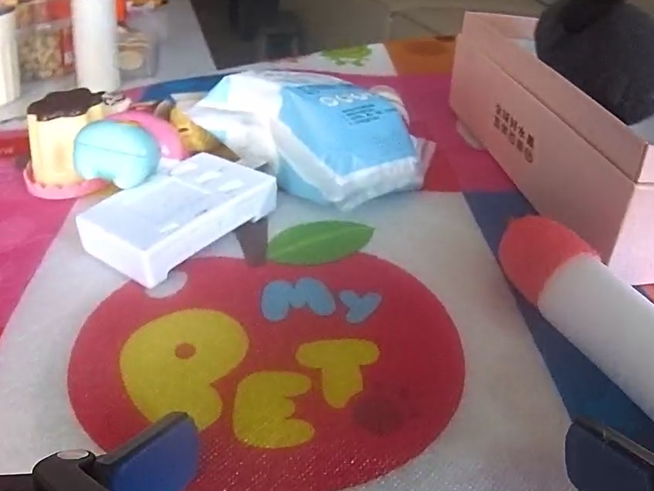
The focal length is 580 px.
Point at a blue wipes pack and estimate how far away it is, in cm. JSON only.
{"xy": [336, 140], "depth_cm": 23.6}
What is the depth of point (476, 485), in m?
0.152
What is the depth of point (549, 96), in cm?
24.8
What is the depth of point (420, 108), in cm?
38.0
